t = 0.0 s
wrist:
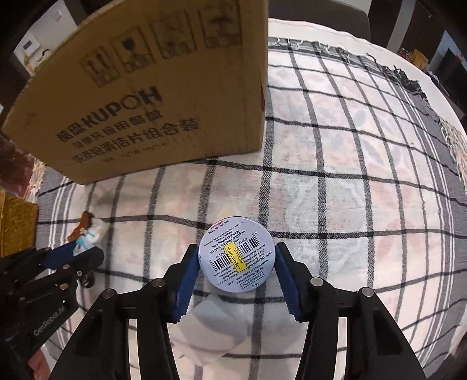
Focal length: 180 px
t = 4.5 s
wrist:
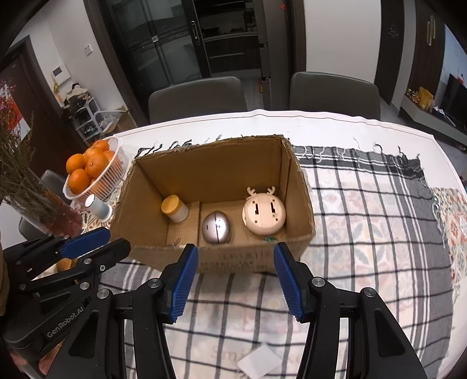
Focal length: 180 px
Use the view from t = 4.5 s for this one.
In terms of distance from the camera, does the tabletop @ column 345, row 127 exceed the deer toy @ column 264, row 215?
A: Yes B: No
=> A: Yes
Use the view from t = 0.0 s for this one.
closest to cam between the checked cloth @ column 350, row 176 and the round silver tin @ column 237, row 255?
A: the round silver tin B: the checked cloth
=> A: the round silver tin
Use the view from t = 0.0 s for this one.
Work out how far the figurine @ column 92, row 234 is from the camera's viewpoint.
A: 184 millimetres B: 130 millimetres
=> B: 130 millimetres
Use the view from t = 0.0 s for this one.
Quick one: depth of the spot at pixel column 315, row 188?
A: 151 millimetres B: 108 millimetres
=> A: 151 millimetres
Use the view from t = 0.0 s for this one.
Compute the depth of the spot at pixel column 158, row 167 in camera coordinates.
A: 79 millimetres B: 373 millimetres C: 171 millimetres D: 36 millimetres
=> C: 171 millimetres
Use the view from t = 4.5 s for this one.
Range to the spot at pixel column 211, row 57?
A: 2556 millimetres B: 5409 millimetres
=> A: 2556 millimetres
